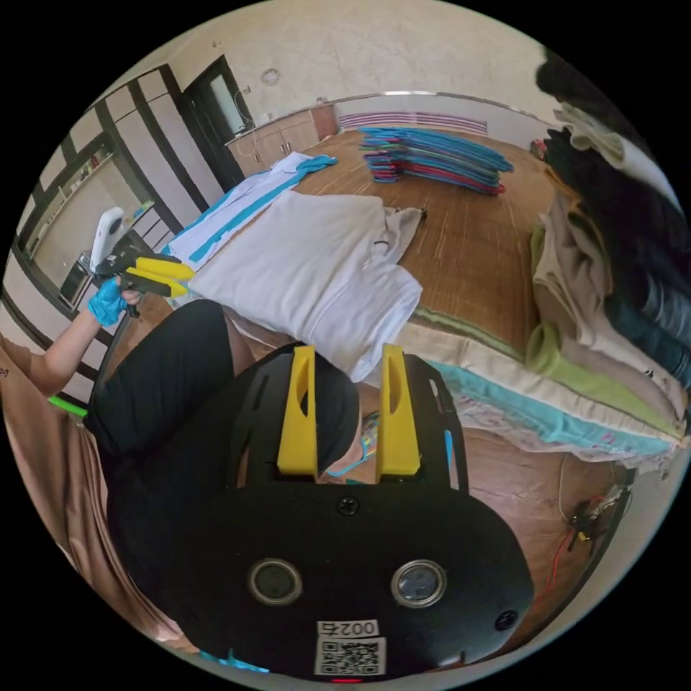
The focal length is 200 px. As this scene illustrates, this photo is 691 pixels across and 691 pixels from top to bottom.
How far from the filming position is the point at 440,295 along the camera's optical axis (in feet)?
0.745

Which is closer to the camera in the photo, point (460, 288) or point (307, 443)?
point (307, 443)

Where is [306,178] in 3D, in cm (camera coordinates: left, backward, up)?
(14.2, -53.5, 58.1)

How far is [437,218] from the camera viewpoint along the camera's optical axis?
0.303 metres

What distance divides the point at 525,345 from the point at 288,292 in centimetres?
30.1

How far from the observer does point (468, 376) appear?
192mm

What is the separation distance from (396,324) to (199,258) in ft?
1.706

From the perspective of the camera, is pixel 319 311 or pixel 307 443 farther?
pixel 319 311

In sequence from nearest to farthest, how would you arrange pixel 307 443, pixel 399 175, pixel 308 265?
pixel 307 443 → pixel 308 265 → pixel 399 175

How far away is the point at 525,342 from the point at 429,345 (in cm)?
12.6

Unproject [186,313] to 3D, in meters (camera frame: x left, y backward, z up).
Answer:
(0.311, -0.313, 0.068)

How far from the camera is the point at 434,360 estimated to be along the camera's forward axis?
0.661 feet

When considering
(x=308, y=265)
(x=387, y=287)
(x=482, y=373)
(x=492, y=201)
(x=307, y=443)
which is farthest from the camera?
(x=492, y=201)

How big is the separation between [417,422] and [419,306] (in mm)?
180

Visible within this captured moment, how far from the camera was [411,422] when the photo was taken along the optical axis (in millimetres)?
73

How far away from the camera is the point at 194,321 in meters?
0.313

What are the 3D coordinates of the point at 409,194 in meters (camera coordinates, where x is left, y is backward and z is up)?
(-0.138, -0.360, 0.342)

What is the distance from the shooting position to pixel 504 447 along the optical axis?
54.3 cm

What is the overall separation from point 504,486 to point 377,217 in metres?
0.898

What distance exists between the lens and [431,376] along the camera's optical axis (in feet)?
0.299

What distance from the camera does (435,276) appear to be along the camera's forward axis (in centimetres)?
24.2

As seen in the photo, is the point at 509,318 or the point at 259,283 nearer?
the point at 509,318

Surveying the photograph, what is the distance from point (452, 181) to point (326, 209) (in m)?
0.345
